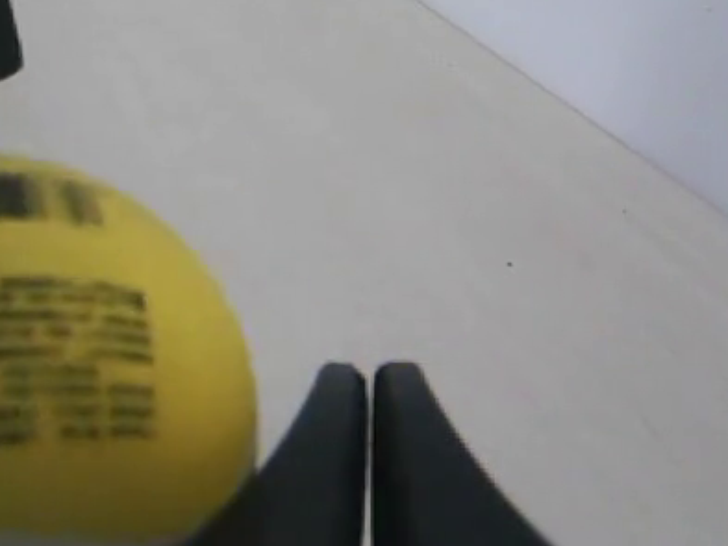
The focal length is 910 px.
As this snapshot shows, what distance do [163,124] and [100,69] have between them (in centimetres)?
6.9

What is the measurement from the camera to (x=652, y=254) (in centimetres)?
44.6

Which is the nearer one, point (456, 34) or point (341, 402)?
point (341, 402)

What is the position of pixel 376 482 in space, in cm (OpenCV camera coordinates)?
(0.1, 2.1, 9.6)

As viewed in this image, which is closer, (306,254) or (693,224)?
(306,254)

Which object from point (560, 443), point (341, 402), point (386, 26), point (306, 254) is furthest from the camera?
point (386, 26)

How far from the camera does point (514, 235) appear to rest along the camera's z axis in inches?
17.33

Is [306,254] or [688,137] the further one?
[688,137]

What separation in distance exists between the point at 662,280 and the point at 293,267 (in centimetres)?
17.4

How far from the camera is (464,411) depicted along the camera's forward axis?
1.144ft

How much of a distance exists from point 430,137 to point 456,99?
0.173 ft

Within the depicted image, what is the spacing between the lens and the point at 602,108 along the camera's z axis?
0.521 m

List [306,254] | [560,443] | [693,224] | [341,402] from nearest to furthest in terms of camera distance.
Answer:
1. [341,402]
2. [560,443]
3. [306,254]
4. [693,224]

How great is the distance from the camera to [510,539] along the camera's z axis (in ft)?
0.259

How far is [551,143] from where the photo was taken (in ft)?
1.692

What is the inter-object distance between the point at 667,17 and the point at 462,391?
242 millimetres

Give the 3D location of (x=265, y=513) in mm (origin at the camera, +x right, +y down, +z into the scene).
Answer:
(-9, 21, 83)

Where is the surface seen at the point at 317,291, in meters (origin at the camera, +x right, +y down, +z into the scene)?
(-0.020, 0.008, 0.389)

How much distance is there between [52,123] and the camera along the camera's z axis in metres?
0.461

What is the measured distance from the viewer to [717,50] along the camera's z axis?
44.9cm

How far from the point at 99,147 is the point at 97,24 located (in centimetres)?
13.8

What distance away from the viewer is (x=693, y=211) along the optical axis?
0.482 metres

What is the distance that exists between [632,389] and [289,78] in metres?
0.272
